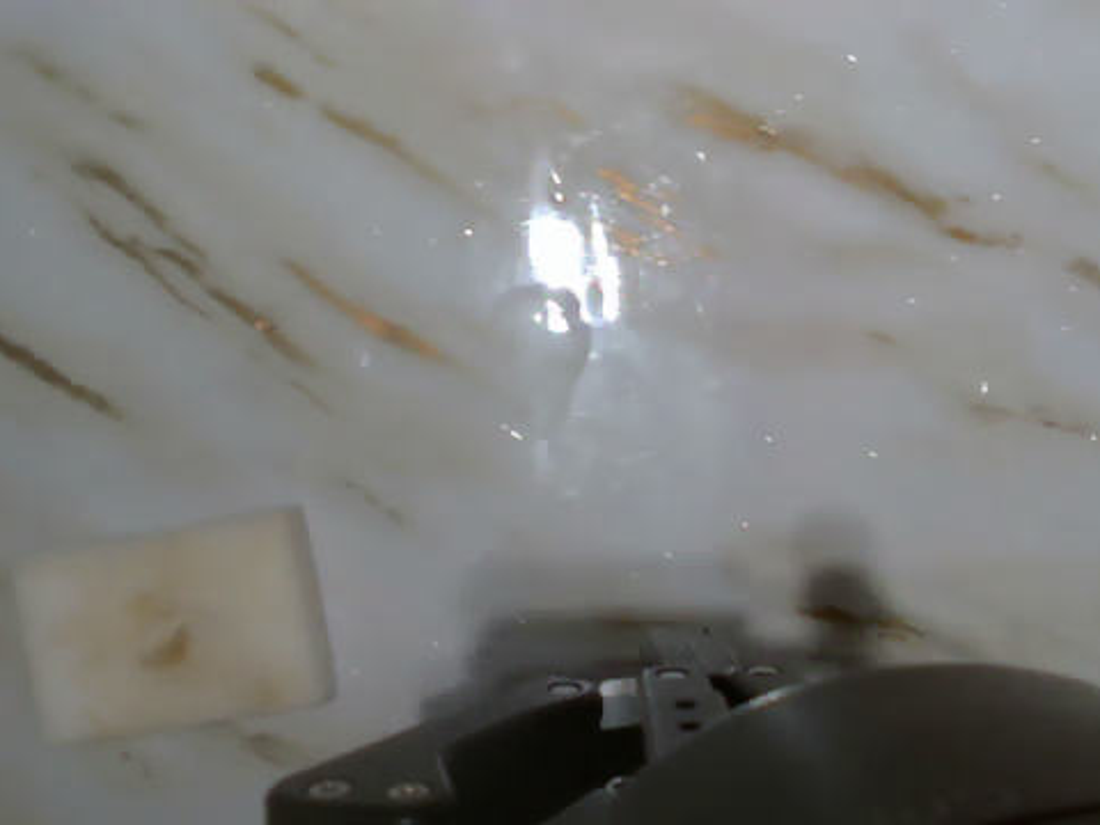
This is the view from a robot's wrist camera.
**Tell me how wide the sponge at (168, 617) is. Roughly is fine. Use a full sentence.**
Edge to edge, the sponge at (168, 617) spans 3 inches.

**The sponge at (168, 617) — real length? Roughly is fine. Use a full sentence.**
The maximum extent of the sponge at (168, 617) is roughly 4 inches.

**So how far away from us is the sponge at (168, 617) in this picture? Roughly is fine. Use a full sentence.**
In this image, the depth of the sponge at (168, 617) is roughly 14 inches.

